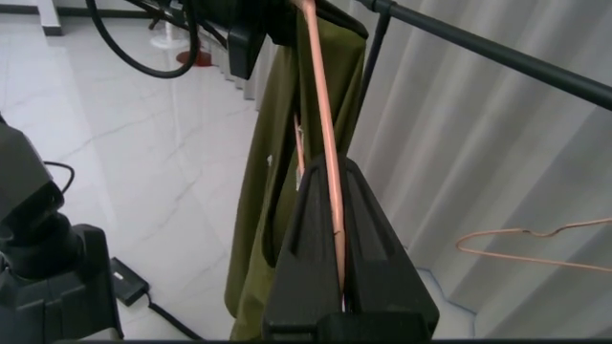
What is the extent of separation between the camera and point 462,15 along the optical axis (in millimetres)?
1099

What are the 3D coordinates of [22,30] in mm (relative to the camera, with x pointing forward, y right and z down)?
(2904, -2710, -1357)

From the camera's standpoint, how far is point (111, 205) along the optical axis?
148.5cm

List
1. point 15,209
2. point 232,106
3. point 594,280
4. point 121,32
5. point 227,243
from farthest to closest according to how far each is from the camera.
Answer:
point 121,32
point 232,106
point 227,243
point 594,280
point 15,209

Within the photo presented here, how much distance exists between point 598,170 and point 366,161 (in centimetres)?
89.7

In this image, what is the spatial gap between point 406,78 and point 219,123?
4.520ft

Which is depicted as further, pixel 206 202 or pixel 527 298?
pixel 206 202

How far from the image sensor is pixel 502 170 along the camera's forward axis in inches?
43.83

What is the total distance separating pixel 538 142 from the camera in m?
0.99

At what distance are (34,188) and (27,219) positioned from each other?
4.4cm

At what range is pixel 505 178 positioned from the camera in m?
1.11

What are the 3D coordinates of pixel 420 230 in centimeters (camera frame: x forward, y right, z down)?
(143.5, 54.8, 28.1)

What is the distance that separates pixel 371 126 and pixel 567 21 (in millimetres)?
851

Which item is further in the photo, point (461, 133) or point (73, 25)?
point (73, 25)

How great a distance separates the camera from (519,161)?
3.458ft

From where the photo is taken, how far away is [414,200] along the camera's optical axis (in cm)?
146.8

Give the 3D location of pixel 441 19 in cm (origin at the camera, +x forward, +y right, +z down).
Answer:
(114.3, 51.8, -57.2)

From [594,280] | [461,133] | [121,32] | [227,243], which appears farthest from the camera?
[121,32]

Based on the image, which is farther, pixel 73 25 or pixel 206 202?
pixel 73 25

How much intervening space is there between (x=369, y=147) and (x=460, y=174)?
0.51 metres

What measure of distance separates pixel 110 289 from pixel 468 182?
3.966ft

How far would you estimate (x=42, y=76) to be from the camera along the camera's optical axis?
230.7cm

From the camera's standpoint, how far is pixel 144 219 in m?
1.46
